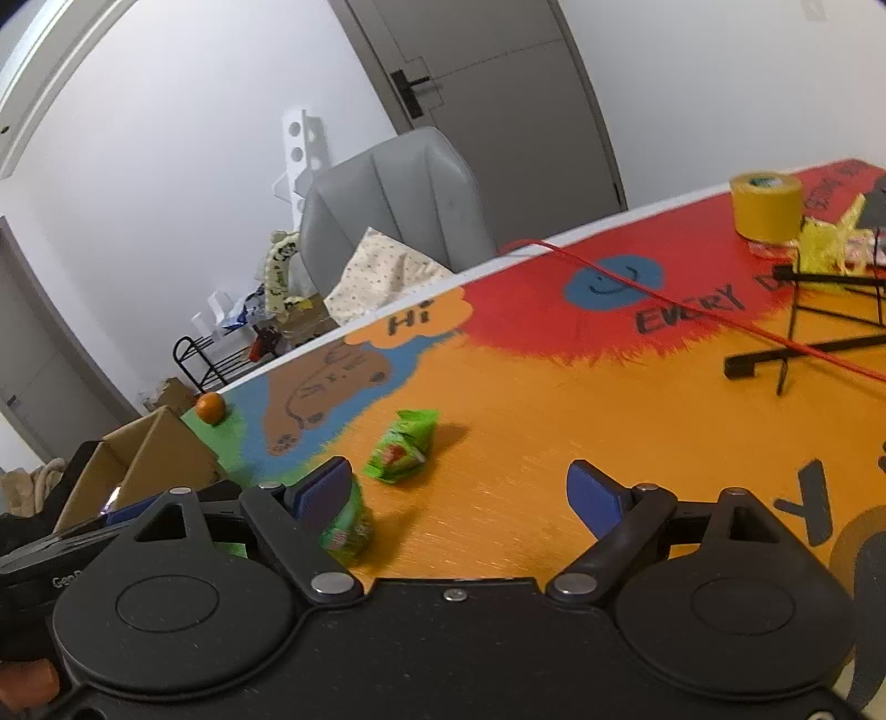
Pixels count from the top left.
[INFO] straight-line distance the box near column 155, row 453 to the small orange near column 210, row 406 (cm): 20
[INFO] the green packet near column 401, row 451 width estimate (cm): 3
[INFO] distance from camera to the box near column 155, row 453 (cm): 28
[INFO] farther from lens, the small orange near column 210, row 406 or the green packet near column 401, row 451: small orange
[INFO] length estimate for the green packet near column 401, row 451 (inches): 2
